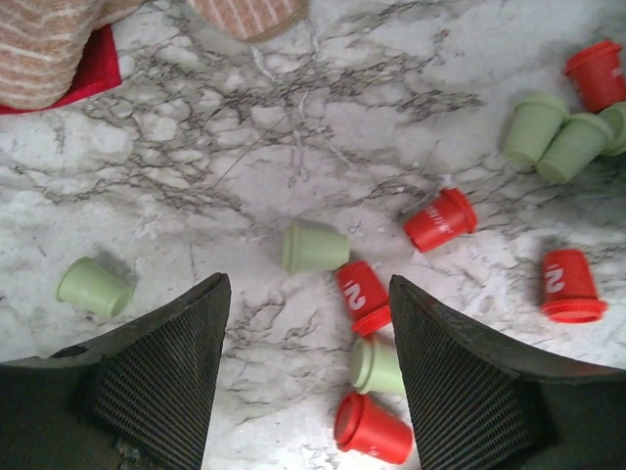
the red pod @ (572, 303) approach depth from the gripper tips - 3.5 centimeters
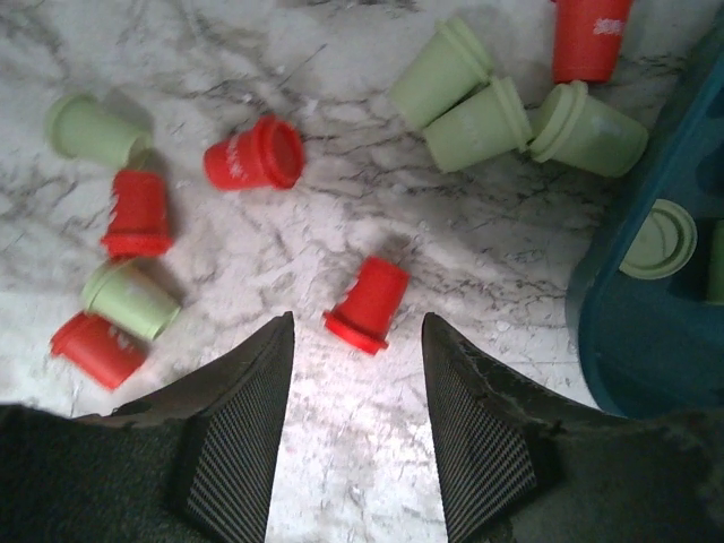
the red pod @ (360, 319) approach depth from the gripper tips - 3.6 centimeters
